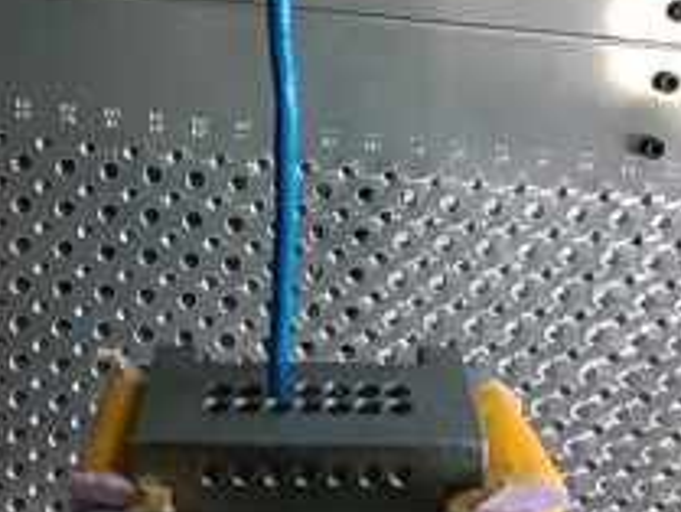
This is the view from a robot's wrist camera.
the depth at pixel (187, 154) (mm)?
448 mm.
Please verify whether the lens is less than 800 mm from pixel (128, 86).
Yes.
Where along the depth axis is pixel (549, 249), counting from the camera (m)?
0.471 m.
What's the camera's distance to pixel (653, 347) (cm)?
48.9 cm.
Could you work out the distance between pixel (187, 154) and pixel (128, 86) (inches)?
1.6 in.
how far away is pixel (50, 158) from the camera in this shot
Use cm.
44.5 cm.
